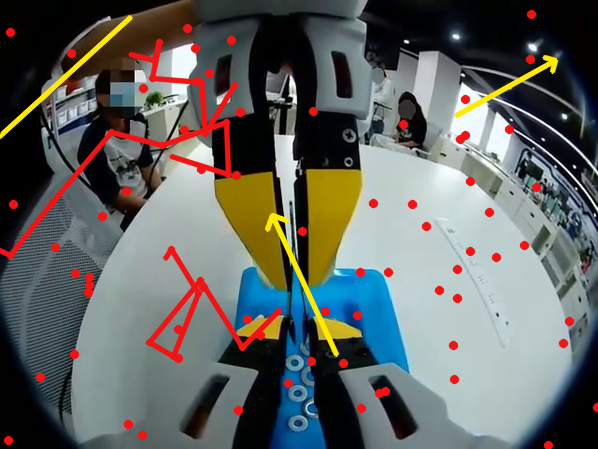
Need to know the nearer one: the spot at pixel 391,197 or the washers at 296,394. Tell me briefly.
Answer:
That would be the washers at 296,394.
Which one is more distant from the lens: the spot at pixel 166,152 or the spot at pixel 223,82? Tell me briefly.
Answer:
The more distant is the spot at pixel 166,152.
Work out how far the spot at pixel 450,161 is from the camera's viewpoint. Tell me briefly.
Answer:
Roughly 2330 mm from the viewpoint.
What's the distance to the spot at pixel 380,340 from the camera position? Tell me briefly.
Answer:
Its depth is about 137 mm.
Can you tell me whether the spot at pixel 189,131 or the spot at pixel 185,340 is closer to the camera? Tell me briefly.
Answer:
The spot at pixel 185,340 is closer to the camera.
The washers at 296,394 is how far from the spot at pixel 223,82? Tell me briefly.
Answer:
They're about 210 mm apart.
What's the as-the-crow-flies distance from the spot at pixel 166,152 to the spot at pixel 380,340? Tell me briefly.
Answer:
Best guess: 3372 mm.
